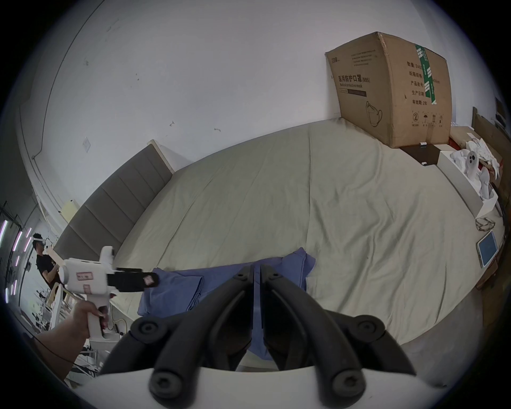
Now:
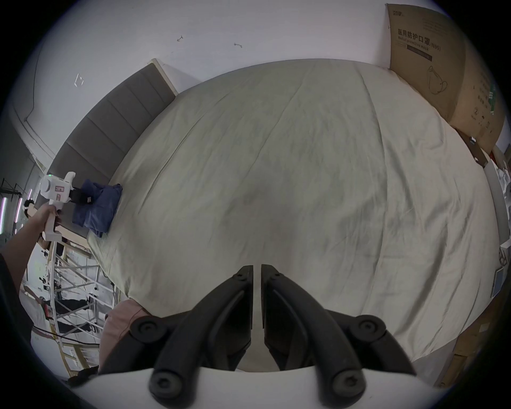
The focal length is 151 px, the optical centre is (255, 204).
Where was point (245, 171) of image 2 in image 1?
[222, 240]
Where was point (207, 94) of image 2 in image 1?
[198, 178]
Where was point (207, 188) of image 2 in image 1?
[201, 252]
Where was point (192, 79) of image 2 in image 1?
[185, 159]
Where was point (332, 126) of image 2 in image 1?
[276, 200]
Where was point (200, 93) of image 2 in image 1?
[192, 175]
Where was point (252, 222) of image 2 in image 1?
[226, 269]
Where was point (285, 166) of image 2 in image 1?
[244, 234]
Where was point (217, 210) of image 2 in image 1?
[207, 264]
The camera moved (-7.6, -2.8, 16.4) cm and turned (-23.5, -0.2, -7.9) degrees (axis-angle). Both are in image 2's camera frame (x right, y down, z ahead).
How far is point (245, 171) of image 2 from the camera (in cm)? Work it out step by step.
In image 1: (222, 240)
Lens distortion: small
Corrected for the turn = (222, 240) rotated by (23.5, 0.2, 7.9) degrees = (222, 172)
Parallax in x = 222 − 245 = -23 px
Pixels from centre = 222 − 255 = -33 px
Depth = (focal length × move right − pixels from centre × move ahead) / parallax = (151 × (-7.6) − (-33) × 16.4) / (-23) = (-1147.6 − (-541.2)) / (-23) = -606.4 / (-23) = 26.4 cm
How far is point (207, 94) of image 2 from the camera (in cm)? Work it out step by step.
In image 1: (198, 178)
Lens distortion: too large to triangulate
Estimated depth ≈ 55.2 cm
